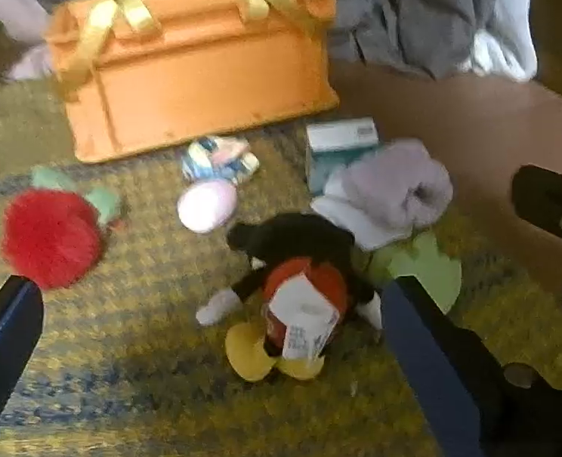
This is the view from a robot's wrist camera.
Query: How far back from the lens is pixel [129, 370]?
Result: 26 cm
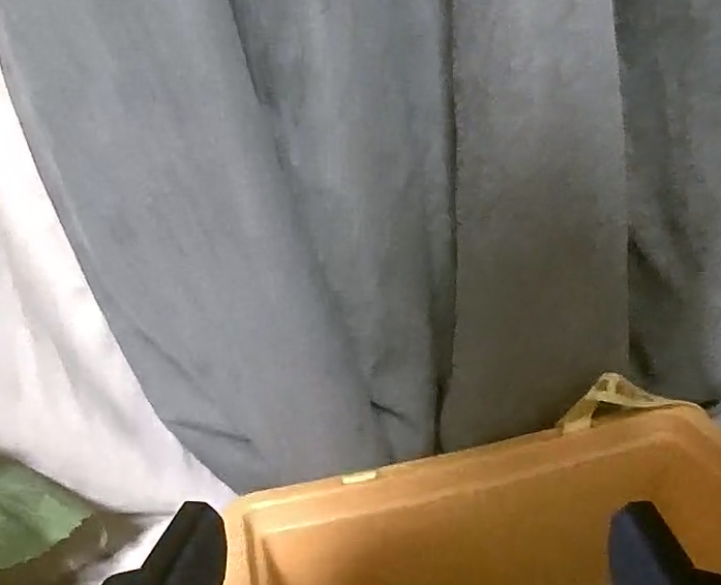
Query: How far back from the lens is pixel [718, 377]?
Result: 43 cm
